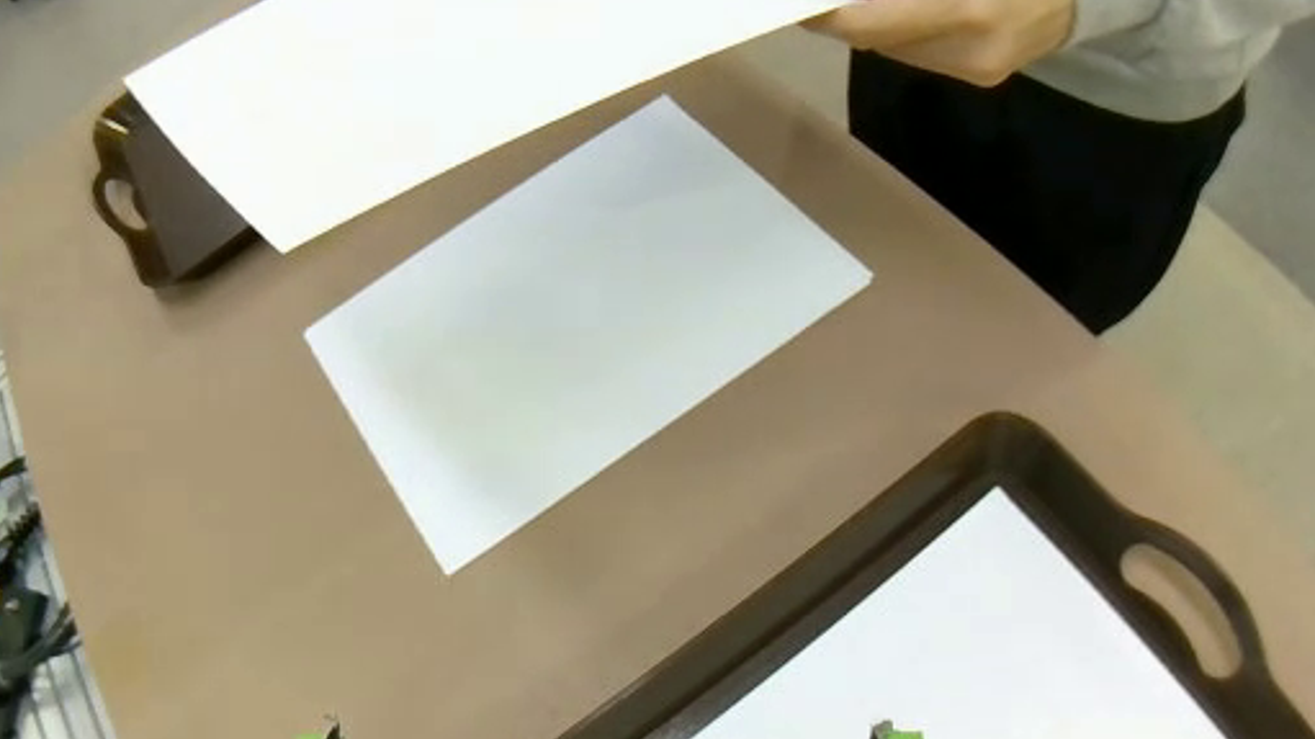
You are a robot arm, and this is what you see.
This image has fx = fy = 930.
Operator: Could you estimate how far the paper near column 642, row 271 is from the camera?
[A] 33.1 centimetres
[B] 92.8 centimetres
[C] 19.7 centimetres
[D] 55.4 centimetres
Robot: D
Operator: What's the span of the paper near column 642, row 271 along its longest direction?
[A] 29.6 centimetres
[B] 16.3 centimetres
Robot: A
